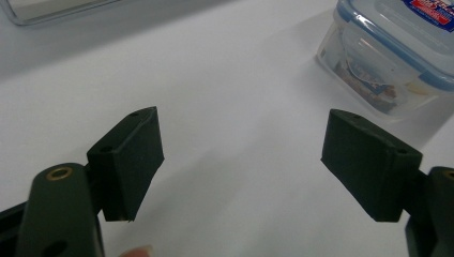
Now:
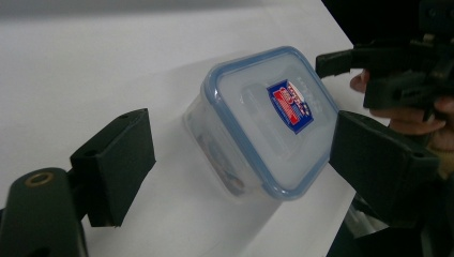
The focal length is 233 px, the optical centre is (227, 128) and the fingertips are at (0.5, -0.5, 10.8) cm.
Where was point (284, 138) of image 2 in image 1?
[435, 36]
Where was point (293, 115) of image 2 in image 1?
[442, 17]
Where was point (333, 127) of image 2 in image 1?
out of view
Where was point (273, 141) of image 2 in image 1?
[423, 39]
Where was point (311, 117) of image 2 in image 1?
out of view
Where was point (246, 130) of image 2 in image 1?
[391, 33]
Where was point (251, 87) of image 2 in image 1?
[383, 1]
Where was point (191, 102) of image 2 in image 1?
[322, 39]
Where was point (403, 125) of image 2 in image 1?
out of view
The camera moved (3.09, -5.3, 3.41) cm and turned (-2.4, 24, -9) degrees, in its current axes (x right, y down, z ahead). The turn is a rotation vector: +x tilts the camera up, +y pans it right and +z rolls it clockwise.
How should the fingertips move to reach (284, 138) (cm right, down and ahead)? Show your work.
Same point in image 1: (435, 36)
Lens distortion: small
Without the rotation = (435, 36) rotated by (2.4, -24, 9) degrees = (312, 67)
Shift in y = 67 − 138 = -71 px
Pixels from centre = 67 − 128 = -61 px
Depth = (focal length × move down − pixels from centre × move ahead) ÷ shift = (233 × (-5.3) − (-61) × 3.41) ÷ (-71) = (-1234.9 − (-208.01)) ÷ (-71) = -1026.89 ÷ (-71) = 14.5 cm
Right of the camera = (x − centre x) × depth ÷ focal length = (284 − 227) × 14.5 ÷ 233 = 3.5 cm
Down from the camera = (y − centre y) × depth ÷ focal length = (138 − 128) × 14.5 ÷ 233 = 0.6 cm
Offset = (right, down, depth) − fingertips = (3.5, 0.6, 14.5) − (0.5, -0.5, 10.8) = (3.0, 1.1, 3.7) cm
Between the fingers? no
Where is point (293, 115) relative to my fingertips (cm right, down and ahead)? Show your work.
Same point in image 1: (442, 17)
Lens distortion: small
Without the rotation = (442, 17) rotated by (2.4, -24, 9) degrees = (319, 54)
Shift in y = 54 − 115 = -61 px
Pixels from centre = 54 − 128 = -74 px
Depth = (focal length × move down − pixels from centre × move ahead) ÷ shift = (233 × (-5.3) − (-74) × 3.41) ÷ (-61) = (-1234.9 − (-252.34)) ÷ (-61) = -982.56 ÷ (-61) = 16.1 cm
Right of the camera = (x − centre x) × depth ÷ focal length = (293 − 227) × 16.1 ÷ 233 = 4.6 cm
Down from the camera = (y − centre y) × depth ÷ focal length = (115 − 128) × 16.1 ÷ 233 = -0.9 cm
Offset = (right, down, depth) − fingertips = (4.6, -0.9, 16.1) − (0.5, -0.5, 10.8) = (4.1, -0.4, 5.3) cm
Between the fingers? no
